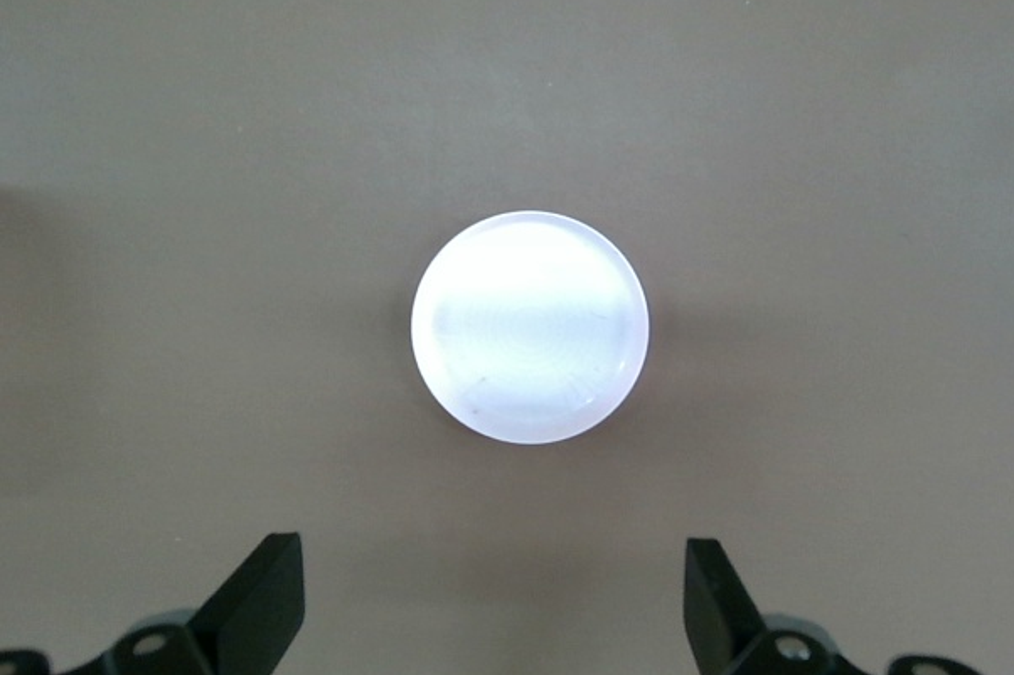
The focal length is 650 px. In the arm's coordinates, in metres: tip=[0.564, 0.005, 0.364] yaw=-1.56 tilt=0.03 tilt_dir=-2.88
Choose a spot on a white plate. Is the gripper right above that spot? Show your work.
White plate: at (529, 313)
Spot straight below the gripper: (522, 328)
Error right in the picture ≈ 0.006 m
Error up in the picture ≈ 0.012 m
Picture right, in the arm's axes = (cos(yaw), sin(yaw)) = (cos(-1.56), sin(-1.56)) = (0.011, -1.000)
Picture up, in the arm's axes = (-sin(yaw), cos(yaw)) = (1.000, 0.011)
Move = error right × picture right + error up × picture up = 0.006 × (0.011, -1.000) + 0.012 × (1.000, 0.011) = (0.012, -0.006) m
New position = tip + move = (0.564, 0.005) + (0.012, -0.006) = (0.576, -0.001) m
Length of the move = √(0.012² + (-0.006)²) = 0.013 m
Lined up (within 0.02 m)? 0.013 < 0.02, so yes
